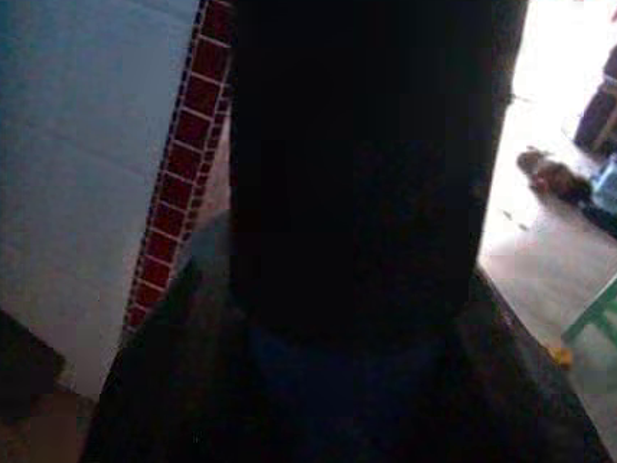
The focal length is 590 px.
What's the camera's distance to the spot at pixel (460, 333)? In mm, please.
66mm.
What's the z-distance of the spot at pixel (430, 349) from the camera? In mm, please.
64mm.
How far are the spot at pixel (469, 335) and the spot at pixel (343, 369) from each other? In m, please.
0.014m.
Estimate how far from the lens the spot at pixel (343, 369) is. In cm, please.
6.2cm.
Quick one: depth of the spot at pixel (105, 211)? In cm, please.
87.7cm.
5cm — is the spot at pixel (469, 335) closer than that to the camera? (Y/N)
N.
